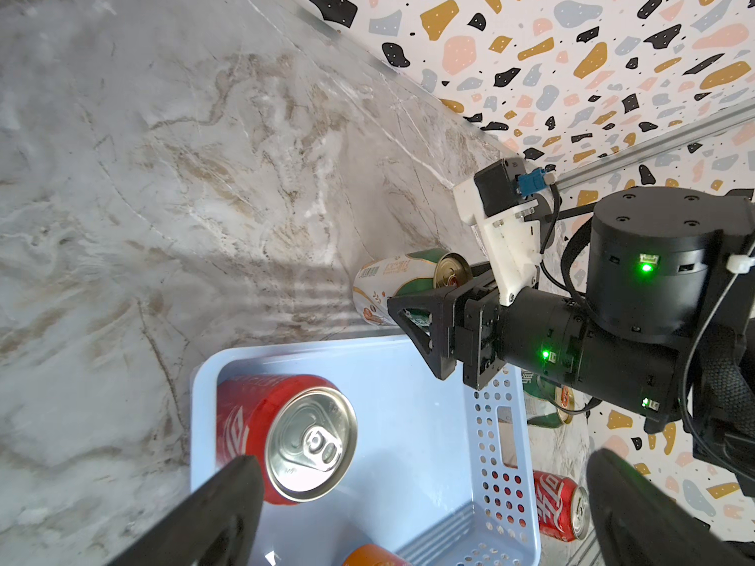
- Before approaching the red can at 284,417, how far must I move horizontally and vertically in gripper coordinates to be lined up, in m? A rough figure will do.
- It's 0.07 meters left and 0.05 meters down in the gripper's frame.
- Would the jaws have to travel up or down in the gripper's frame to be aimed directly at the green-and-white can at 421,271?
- It's down.
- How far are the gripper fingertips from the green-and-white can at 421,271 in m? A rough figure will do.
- About 0.19 meters from the green-and-white can at 421,271.
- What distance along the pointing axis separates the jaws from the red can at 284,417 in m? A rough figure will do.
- Looks like 0.06 meters.
